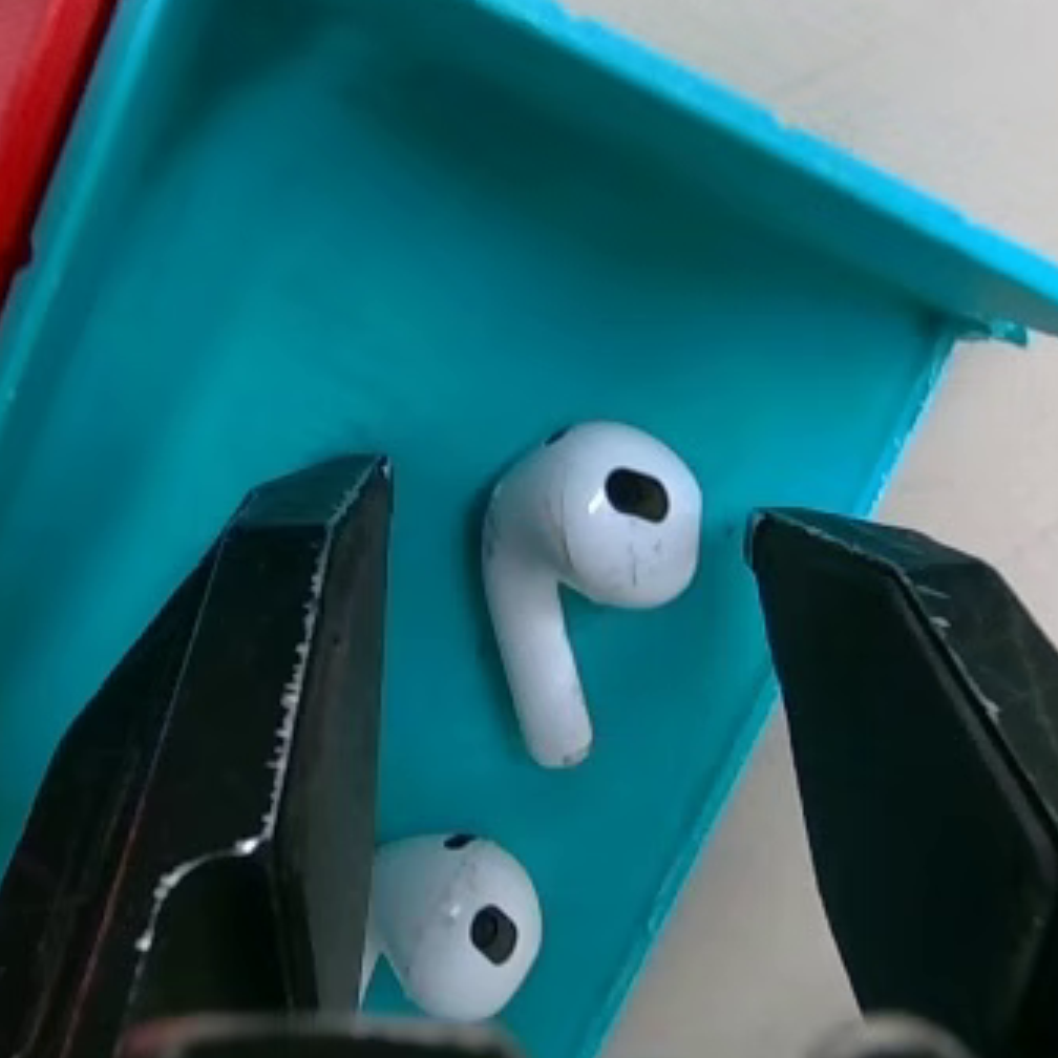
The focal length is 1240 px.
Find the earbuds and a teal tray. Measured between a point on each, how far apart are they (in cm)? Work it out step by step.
Earbuds: at (580, 543), depth ≈ 9.8 cm
Teal tray: at (278, 215), depth ≈ 9.8 cm
Difference in the image plane ≈ 3.5 cm
Depth difference = 9.8 − 9.8 = 0.0 cm
Distance = √(difference in the image plane² + depth difference²) = √(3.5² + 0.0²) = 3.5 cm
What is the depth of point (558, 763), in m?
0.109
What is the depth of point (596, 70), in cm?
7.4
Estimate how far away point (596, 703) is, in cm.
11.2
